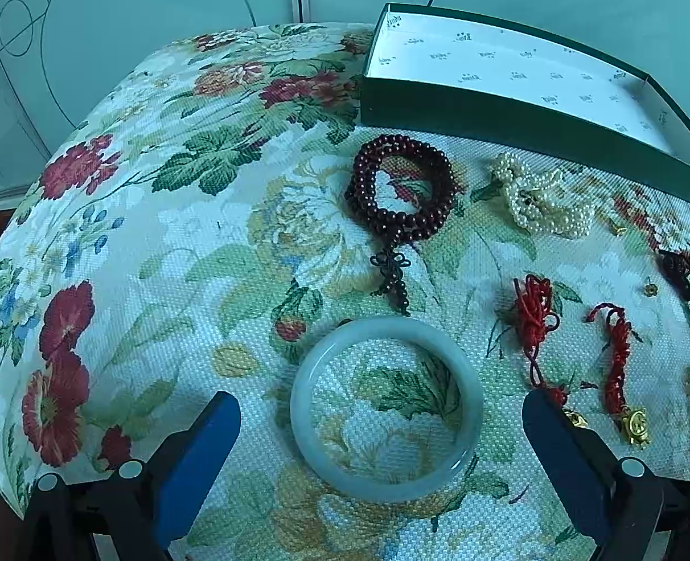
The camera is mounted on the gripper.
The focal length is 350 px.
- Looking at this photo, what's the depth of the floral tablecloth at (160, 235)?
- 17.1 cm from the camera.
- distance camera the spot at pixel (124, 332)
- 14.3 cm or so.
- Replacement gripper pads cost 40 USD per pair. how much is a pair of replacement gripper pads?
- 40 USD
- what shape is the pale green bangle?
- It's a round ring.
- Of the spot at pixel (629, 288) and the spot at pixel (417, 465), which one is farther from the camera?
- I think the spot at pixel (629, 288).
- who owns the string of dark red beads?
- can't tell from the photo
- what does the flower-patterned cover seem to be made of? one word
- Fabric
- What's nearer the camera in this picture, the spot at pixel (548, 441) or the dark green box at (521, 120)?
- Looks like the spot at pixel (548, 441).
